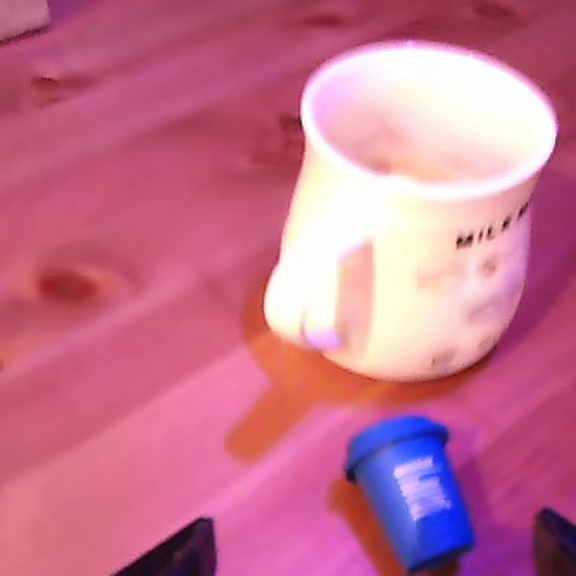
1. Please tell me the depth of the coffee cup as seen from the camera.
229 millimetres
2. Give me the range from the camera to the table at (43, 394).
280 millimetres
3. longest dimension the coffee cup
119 millimetres
4. Quick check: width of the coffee cup?
81 millimetres
